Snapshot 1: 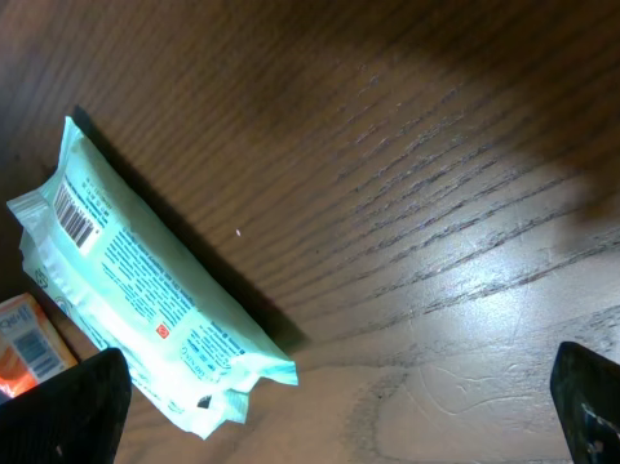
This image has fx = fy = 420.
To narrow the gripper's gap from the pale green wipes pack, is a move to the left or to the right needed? Left.
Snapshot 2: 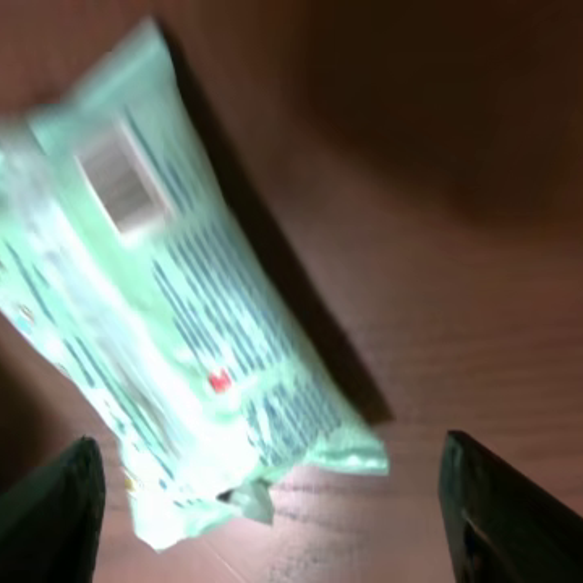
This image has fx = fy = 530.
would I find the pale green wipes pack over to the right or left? Left.
